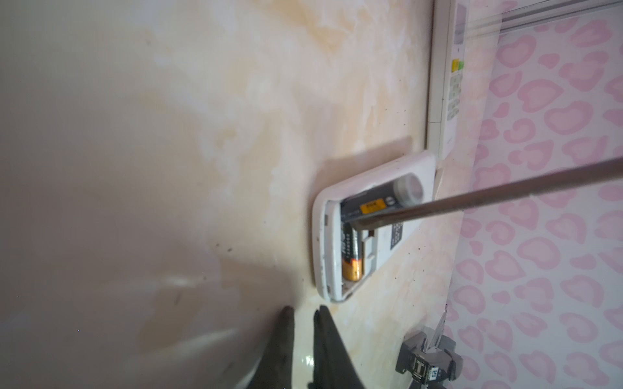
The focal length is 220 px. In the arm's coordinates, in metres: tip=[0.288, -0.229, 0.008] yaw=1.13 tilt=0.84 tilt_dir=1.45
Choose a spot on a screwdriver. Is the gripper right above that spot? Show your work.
Screwdriver: pixel (472, 198)
Spot straight below the gripper: (290, 311)
Gap right in the image ≈ 0.028 m
Gap up in the image ≈ 0.054 m
Image right, in the arm's axes = (cos(yaw), sin(yaw)) = (cos(1.13), sin(1.13)) = (0.427, 0.904)
Image up, in the arm's axes = (-sin(yaw), cos(yaw)) = (-0.904, 0.427)
Move = gap right × image right + gap up × image up = 0.028 × (0.427, 0.904) + 0.054 × (-0.904, 0.427) = (-0.037, 0.048) m
Goal = tip + move = (0.288, -0.229) + (-0.037, 0.048) = (0.251, -0.181) m
Distance to move = √((-0.037)² + 0.048²) = 0.061 m
Lined up (within 0.02 m)? 0.061 ≥ 0.02, so no
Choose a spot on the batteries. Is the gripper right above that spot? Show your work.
Batteries: pixel (352, 250)
Spot straight below the gripper: (290, 311)
Gap right in the image ≈ 0.025 m
Gap up in the image ≈ 0.025 m
Image right, in the arm's axes = (cos(yaw), sin(yaw)) = (cos(1.13), sin(1.13)) = (0.427, 0.904)
Image up, in the arm's axes = (-sin(yaw), cos(yaw)) = (-0.904, 0.427)
Move = gap right × image right + gap up × image up = 0.025 × (0.427, 0.904) + 0.025 × (-0.904, 0.427) = (-0.012, 0.033) m
Goal = tip + move = (0.288, -0.229) + (-0.012, 0.033) = (0.276, -0.196) m
Distance to move = √((-0.012)² + 0.033²) = 0.035 m
Lined up (within 0.02 m)? 0.035 ≥ 0.02, so no
